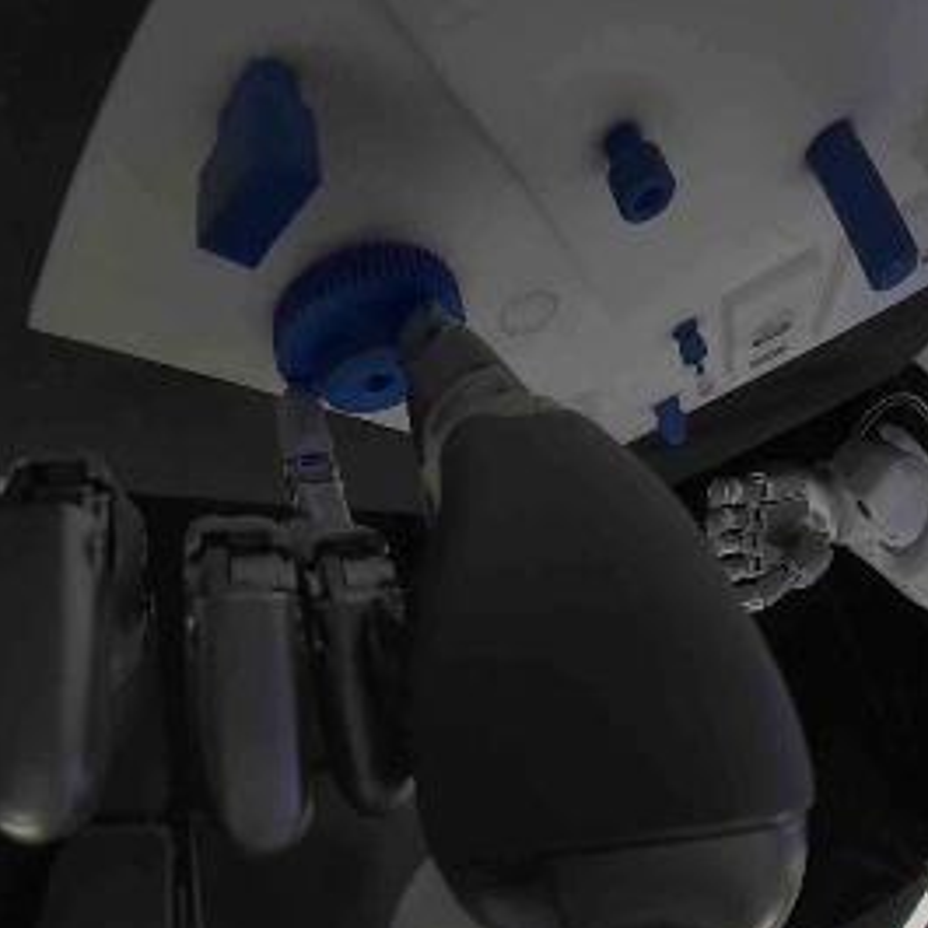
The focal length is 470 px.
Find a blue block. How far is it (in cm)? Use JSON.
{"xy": [257, 176], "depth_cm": 6.8}
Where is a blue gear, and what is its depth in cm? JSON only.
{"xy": [337, 316], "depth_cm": 13.1}
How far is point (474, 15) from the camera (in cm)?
6.6
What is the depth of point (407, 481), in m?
0.322
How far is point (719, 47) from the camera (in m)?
0.073
